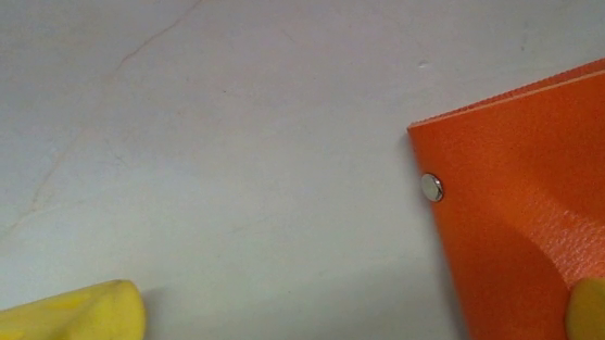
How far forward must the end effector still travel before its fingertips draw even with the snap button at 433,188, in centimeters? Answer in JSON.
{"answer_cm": 0.9}

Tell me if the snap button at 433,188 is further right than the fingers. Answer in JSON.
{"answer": true}

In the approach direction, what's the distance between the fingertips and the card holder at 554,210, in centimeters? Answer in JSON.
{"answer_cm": 0.5}

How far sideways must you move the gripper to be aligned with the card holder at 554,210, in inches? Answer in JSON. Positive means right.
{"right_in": 1.6}

